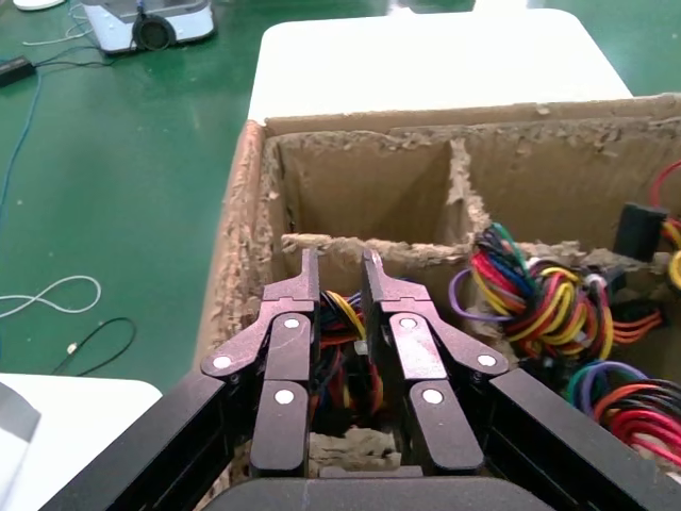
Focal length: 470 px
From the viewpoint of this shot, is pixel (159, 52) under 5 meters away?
yes
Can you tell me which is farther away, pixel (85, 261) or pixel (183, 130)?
pixel (183, 130)
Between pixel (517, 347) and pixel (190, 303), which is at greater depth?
pixel (190, 303)
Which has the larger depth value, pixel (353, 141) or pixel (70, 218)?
pixel (70, 218)
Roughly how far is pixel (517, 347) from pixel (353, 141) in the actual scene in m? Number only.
0.13
